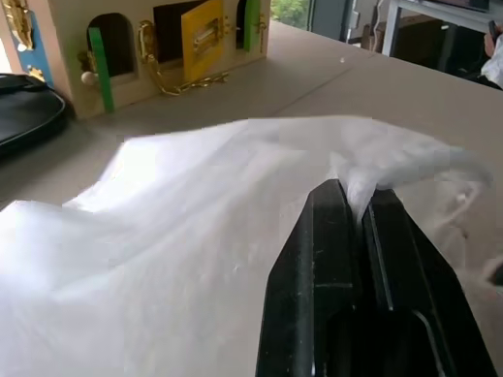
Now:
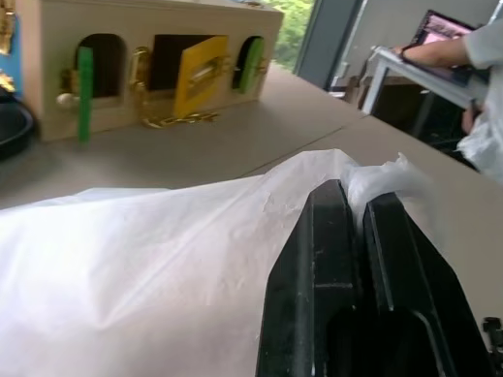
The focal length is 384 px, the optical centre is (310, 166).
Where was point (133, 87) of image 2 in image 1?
[145, 60]
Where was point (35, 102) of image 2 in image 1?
[64, 86]
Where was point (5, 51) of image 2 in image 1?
[29, 47]
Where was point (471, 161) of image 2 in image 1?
[495, 82]
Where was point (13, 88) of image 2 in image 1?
[43, 79]
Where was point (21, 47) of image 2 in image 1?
[41, 39]
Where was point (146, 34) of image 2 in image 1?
[146, 8]
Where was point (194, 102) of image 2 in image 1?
[202, 65]
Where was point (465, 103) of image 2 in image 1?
[486, 27]
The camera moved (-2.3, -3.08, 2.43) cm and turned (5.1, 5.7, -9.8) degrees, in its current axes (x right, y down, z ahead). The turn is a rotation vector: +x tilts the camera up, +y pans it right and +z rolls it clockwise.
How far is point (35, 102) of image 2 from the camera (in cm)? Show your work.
Match in image 1: (64, 86)
Lens distortion: too large to triangulate
Depth ≈ 30.0 cm
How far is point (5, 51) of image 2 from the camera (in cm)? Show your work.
Match in image 1: (29, 47)
Lens distortion: too large to triangulate
Depth ≈ 30.4 cm
